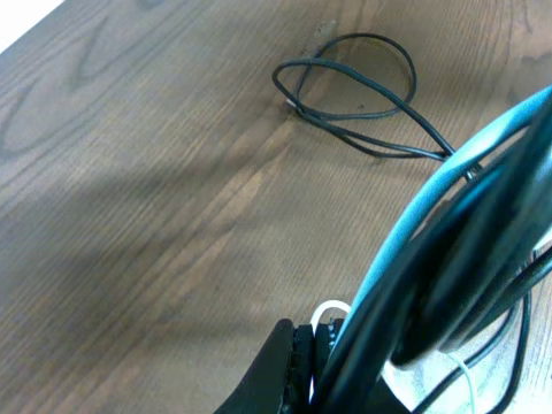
- I want the one farther from the camera, the surface at (47, 368) or the surface at (386, 64). Format: JSON
- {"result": "surface at (386, 64)"}
- I want the one farther from the camera, the surface at (53, 339) or the surface at (432, 114). Format: JSON
- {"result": "surface at (432, 114)"}
- I want the one farther from the camera, the surface at (32, 331) or the surface at (346, 354). Format: JSON
- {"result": "surface at (32, 331)"}
- Camera distance of the surface at (438, 87)? In millimeters, please. Roughly is fine. Format: JSON
- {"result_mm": 405}
